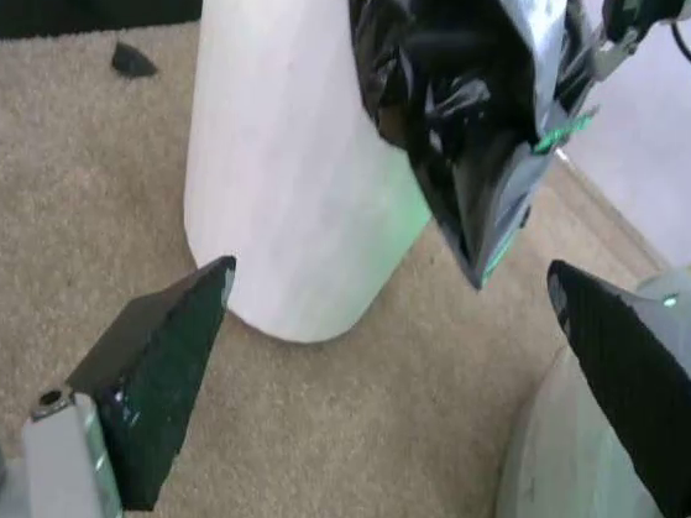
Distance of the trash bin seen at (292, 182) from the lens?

I'd say 10.7 inches.

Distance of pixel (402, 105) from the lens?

I'd say 7.9 inches.

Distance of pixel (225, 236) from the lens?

I'd say 12.5 inches.

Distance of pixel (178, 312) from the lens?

I'd say 3.9 inches.

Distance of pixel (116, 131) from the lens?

I'd say 16.3 inches.

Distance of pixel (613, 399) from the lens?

I'd say 3.8 inches.

